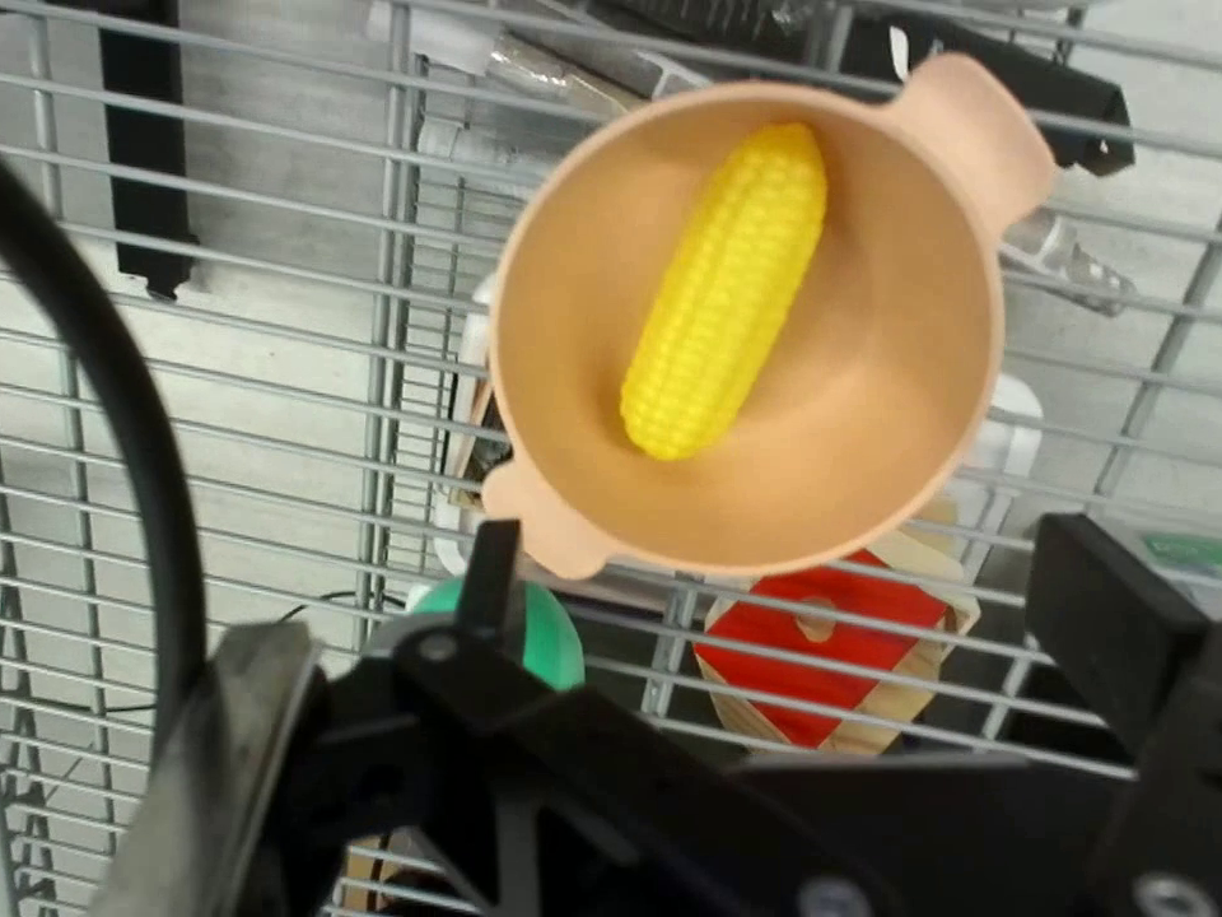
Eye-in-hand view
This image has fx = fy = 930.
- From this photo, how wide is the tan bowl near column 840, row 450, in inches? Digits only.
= 4.7
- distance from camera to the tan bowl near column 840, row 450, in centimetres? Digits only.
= 26.9
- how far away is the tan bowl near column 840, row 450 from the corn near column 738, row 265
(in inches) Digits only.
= 2.6
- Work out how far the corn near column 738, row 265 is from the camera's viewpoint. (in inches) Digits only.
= 9.4
